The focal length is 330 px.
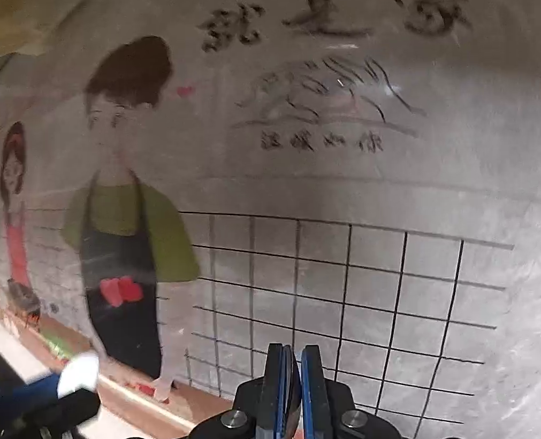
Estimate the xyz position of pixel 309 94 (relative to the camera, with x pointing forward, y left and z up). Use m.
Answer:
(0.240, -0.028, 0.097)

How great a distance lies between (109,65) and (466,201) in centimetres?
40.9

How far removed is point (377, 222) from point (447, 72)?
0.123 metres

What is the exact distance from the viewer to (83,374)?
15.9cm

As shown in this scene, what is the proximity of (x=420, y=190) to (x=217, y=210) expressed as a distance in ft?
0.551

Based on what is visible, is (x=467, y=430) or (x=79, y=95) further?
(x=79, y=95)

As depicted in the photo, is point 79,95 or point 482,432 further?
point 79,95

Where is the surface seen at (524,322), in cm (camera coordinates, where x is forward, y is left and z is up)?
(17.8, -18.5, -6.8)

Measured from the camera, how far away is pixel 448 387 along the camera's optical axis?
20.6cm

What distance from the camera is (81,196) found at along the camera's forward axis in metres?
0.388

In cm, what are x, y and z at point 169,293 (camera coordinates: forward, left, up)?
(32.5, 10.5, -7.4)

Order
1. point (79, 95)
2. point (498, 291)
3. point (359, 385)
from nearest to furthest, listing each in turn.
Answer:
point (498, 291), point (359, 385), point (79, 95)

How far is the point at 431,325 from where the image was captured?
21.2 centimetres

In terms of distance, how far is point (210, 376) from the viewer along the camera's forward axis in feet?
1.027

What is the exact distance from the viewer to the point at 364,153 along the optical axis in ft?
0.740

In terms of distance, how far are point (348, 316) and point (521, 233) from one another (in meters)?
0.146

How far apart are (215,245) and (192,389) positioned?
17.4cm

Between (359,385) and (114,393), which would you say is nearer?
(359,385)

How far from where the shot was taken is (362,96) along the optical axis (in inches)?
8.74

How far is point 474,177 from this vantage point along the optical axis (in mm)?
192

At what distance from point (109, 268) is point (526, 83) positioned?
457 millimetres

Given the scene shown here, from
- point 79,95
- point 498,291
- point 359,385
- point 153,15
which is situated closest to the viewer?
point 498,291

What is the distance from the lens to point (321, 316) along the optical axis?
0.251m
